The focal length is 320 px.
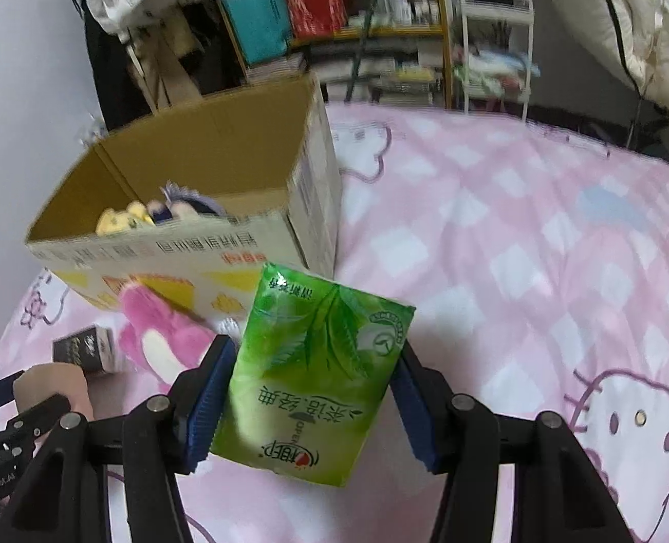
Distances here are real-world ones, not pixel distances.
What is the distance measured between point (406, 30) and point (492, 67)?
277 millimetres

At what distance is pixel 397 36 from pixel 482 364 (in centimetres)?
99.7

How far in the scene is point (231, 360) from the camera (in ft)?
0.332

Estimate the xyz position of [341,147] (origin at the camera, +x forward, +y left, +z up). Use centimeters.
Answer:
(33.9, -1.0, 14.0)

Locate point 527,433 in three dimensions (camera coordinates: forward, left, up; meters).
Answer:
(0.066, -0.053, -0.044)

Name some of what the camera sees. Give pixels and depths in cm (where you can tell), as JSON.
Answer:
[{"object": "pink Hello Kitty bed cover", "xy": [543, 252], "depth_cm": 21.7}, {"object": "green tissue pack", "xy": [317, 370], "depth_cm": 9.3}, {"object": "white chair", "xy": [496, 12]}, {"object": "dark-haired toy", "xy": [188, 204], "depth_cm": 22.4}, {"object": "yellow toy", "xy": [125, 220], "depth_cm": 23.7}]

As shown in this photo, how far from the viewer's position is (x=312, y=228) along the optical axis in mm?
167

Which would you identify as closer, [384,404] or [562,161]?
[384,404]

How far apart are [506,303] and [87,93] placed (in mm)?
1404

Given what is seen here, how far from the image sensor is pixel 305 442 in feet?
0.297

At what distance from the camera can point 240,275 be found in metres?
0.167

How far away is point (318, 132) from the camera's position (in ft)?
0.612

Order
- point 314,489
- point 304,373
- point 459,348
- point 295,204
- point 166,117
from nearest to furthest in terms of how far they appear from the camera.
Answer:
point 304,373, point 295,204, point 314,489, point 459,348, point 166,117

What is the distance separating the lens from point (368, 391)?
0.308 ft

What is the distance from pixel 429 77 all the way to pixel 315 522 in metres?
1.075

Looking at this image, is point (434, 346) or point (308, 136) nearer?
point (308, 136)

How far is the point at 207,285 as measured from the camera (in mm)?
180

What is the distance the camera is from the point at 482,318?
195 millimetres
